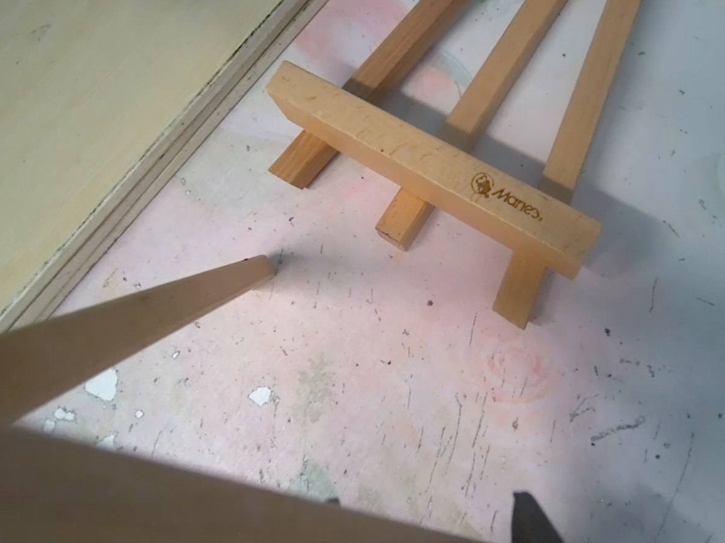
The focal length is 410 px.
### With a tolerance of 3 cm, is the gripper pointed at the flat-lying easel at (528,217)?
No.

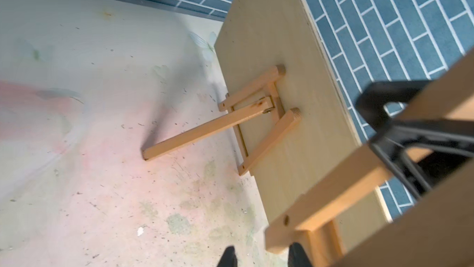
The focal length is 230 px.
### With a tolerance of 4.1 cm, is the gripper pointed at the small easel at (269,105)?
No.

